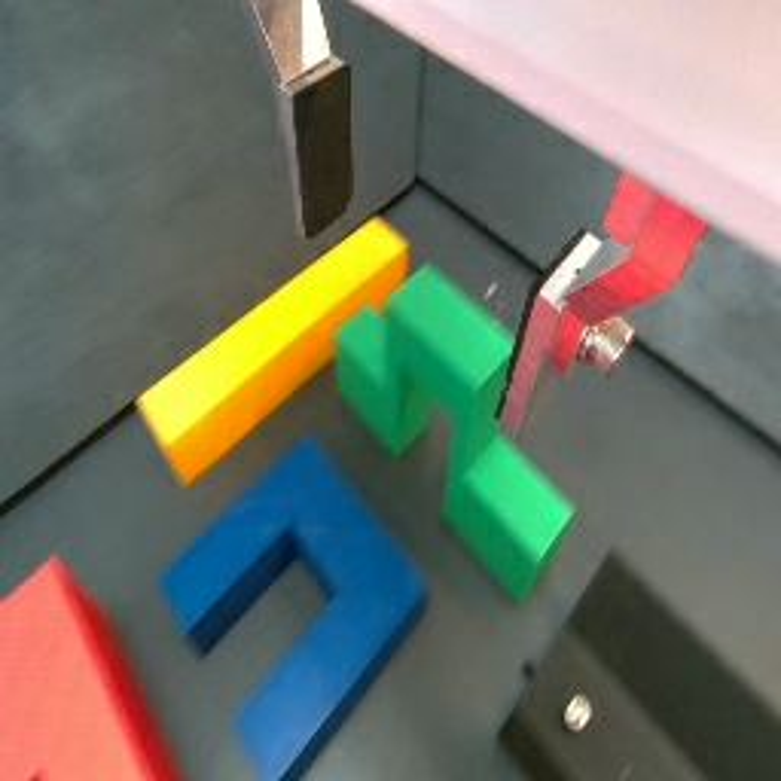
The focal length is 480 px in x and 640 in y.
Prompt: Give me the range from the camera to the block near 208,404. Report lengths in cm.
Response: 29.0 cm.

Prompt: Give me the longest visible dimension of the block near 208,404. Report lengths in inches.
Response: 7.9 in.

